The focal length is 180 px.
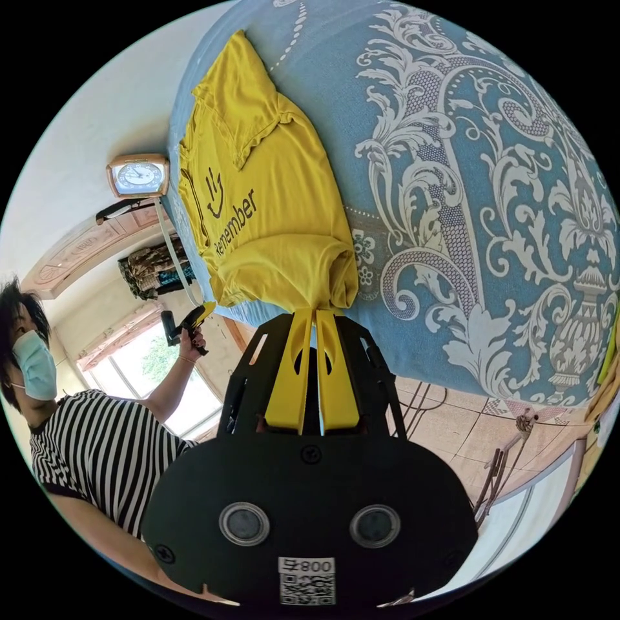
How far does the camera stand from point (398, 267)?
0.164 m

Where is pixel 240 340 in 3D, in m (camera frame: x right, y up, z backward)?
(-1.541, -0.545, -3.668)

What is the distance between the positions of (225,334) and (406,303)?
3.882m

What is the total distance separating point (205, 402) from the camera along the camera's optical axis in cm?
339.7

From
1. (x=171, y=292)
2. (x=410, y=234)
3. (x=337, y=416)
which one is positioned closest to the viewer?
(x=337, y=416)

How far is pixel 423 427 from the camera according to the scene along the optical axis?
39.55 inches

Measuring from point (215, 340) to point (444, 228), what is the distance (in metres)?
3.923

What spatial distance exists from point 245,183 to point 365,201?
0.793ft

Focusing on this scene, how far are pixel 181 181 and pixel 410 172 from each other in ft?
2.781

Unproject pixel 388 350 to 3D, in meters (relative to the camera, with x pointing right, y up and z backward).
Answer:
(0.099, -0.046, -0.221)

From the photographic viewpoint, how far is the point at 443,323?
0.490 ft

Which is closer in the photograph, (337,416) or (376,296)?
(337,416)

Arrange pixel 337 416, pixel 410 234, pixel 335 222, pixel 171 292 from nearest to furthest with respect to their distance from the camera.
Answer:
pixel 337 416 → pixel 410 234 → pixel 335 222 → pixel 171 292

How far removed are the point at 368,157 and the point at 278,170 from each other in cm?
13.4

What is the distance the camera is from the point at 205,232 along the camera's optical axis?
1.758 ft

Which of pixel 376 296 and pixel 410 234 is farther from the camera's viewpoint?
pixel 376 296

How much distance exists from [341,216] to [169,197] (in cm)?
130.7

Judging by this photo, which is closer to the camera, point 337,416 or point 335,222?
point 337,416

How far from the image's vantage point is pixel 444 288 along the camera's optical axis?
13.6 cm

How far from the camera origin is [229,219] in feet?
1.195

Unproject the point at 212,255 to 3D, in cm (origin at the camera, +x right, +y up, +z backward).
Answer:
(-36.8, 22.0, -58.7)

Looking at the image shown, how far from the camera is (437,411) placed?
0.873 m

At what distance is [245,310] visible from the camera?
0.574 metres
